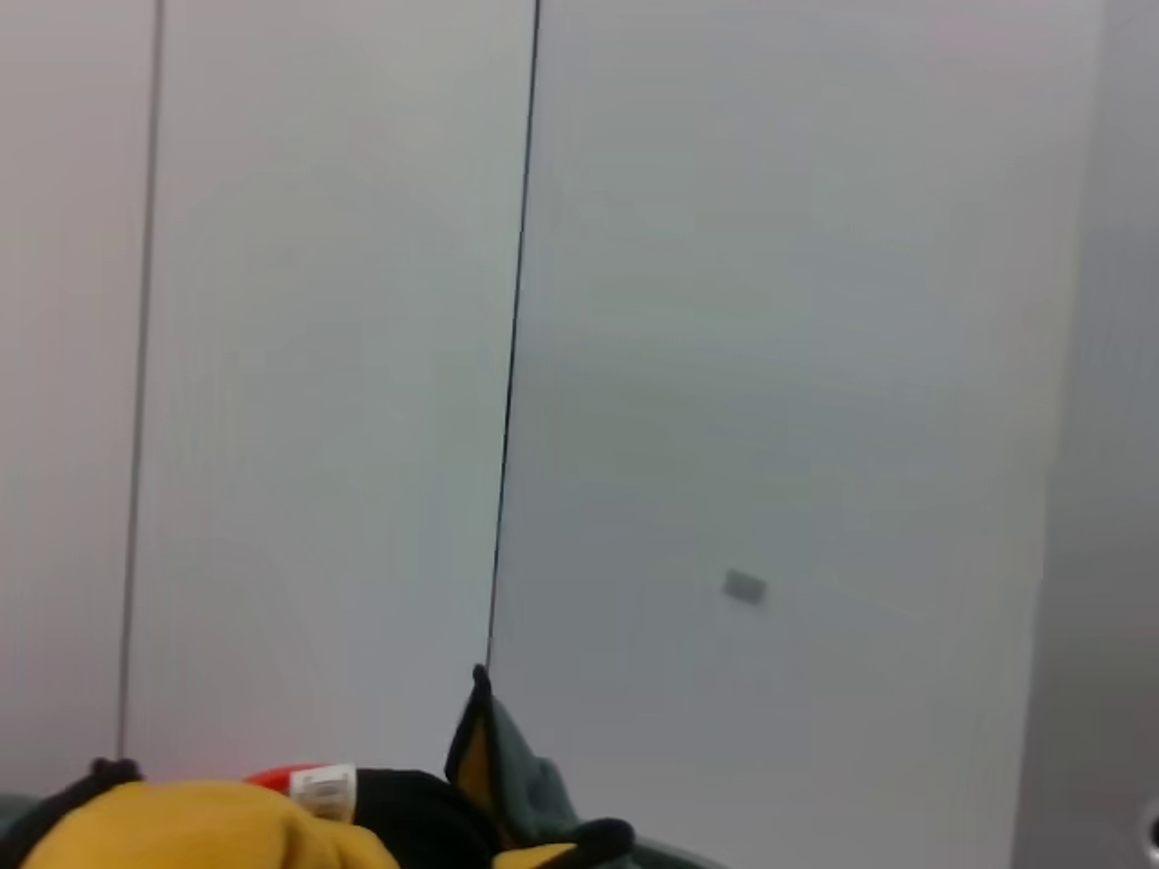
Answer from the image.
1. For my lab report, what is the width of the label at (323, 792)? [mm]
22
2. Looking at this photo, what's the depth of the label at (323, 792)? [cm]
36.8
